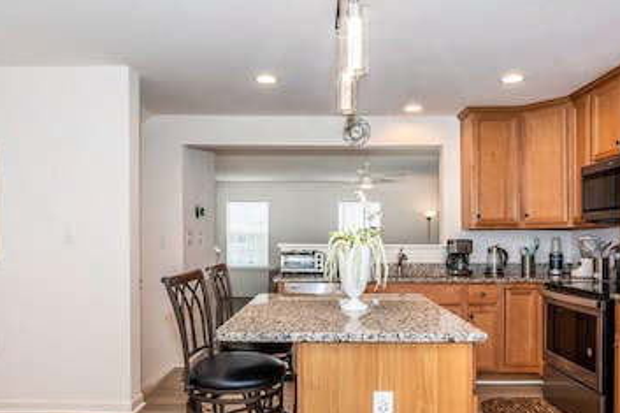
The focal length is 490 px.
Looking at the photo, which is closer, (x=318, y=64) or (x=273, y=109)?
(x=318, y=64)

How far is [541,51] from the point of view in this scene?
3.00 meters

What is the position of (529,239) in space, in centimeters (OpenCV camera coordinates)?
(205, 32, 447)

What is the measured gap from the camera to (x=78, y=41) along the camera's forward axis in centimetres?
296

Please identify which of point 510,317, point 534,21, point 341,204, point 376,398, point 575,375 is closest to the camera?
point 376,398

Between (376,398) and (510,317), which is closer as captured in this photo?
(376,398)

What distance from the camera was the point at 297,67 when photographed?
129 inches

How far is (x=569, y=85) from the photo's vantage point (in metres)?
3.63

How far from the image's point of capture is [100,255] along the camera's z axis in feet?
11.0

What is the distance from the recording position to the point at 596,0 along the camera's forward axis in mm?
2362

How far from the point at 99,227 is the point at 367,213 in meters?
2.09

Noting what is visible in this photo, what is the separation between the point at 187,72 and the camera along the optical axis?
3.43 m

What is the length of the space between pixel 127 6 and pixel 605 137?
10.4ft

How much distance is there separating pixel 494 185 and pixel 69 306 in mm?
3452

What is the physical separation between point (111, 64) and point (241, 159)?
13.5 ft

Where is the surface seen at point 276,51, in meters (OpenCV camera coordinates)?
(-0.19, -0.91, 3.02)

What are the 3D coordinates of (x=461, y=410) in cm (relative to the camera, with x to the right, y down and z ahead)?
(51, 69, 159)

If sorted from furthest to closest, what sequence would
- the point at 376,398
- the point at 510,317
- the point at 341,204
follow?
the point at 341,204, the point at 510,317, the point at 376,398

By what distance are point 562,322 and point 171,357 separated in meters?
3.31

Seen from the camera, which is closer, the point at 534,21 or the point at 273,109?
the point at 534,21

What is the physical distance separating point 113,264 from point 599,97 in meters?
3.62

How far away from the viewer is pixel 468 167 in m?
4.31

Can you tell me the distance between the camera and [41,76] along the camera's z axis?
11.3 feet
